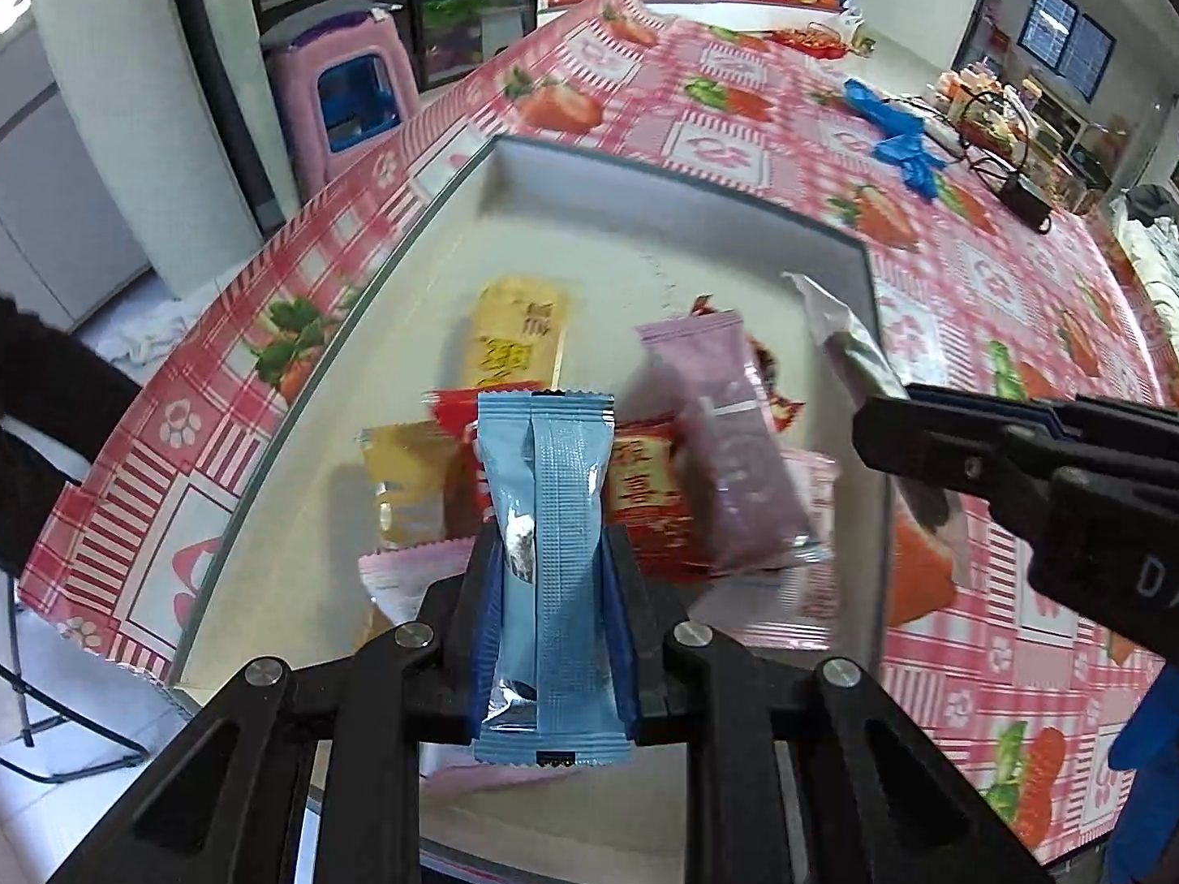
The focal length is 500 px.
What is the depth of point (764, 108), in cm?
35.4
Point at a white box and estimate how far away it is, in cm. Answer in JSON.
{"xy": [628, 187], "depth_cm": 23.3}
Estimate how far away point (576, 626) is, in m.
0.104
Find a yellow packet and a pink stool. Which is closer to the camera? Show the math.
Yellow packet: pixel (518, 341), depth ≈ 18.5 cm
Pink stool: pixel (344, 81), depth ≈ 94.5 cm
Compare the depths: 18.5 < 94.5
Answer: yellow packet
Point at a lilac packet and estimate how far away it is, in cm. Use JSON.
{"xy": [733, 446], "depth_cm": 14.3}
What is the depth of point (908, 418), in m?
0.098
